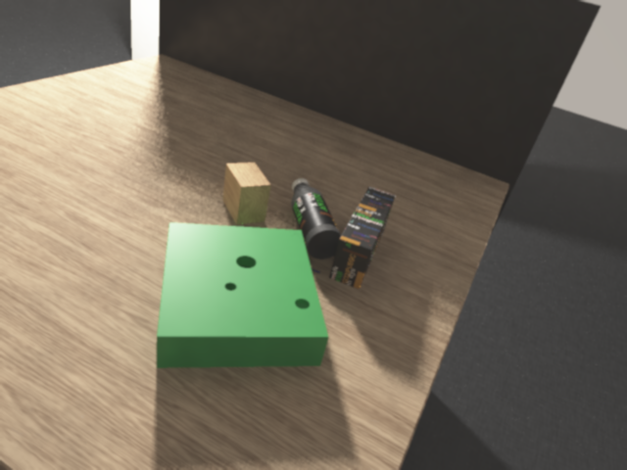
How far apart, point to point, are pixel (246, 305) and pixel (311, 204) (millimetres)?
251

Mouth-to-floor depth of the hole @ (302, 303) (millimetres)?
7

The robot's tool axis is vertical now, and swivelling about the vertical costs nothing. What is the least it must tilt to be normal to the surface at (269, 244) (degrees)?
0

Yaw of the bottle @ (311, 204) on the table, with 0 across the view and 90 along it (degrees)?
76

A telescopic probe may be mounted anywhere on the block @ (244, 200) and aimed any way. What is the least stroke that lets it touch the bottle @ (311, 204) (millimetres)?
44

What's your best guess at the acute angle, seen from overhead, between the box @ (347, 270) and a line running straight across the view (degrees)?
71

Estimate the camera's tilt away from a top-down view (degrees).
56

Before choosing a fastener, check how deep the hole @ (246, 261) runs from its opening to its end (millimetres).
17

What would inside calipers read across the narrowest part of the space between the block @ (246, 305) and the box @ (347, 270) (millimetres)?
42

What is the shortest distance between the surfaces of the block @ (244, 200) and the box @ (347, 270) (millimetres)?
136

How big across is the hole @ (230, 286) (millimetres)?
14

